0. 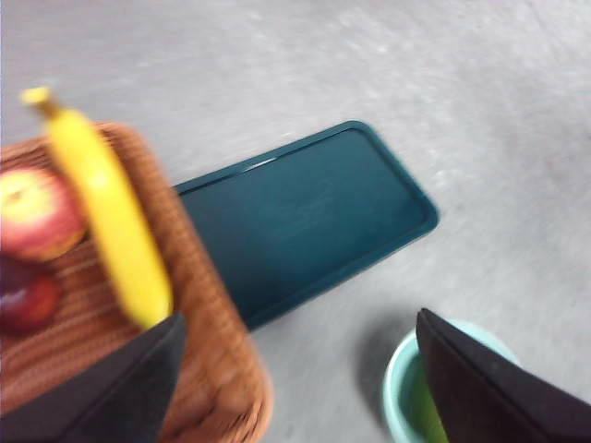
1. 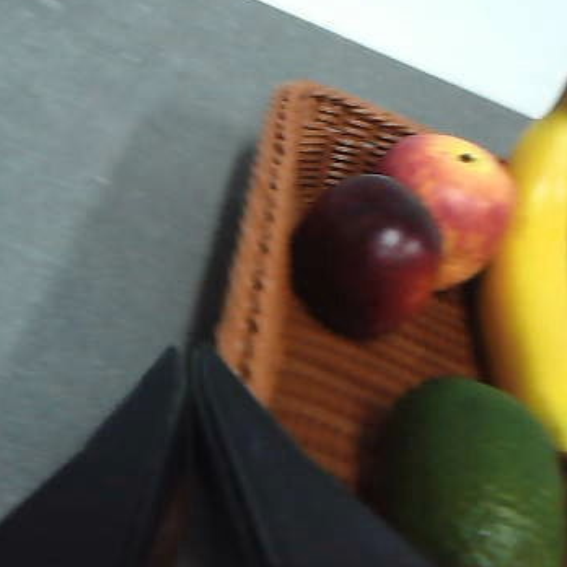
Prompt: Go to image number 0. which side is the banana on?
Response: Left.

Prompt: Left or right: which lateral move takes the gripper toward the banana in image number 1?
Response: Right.

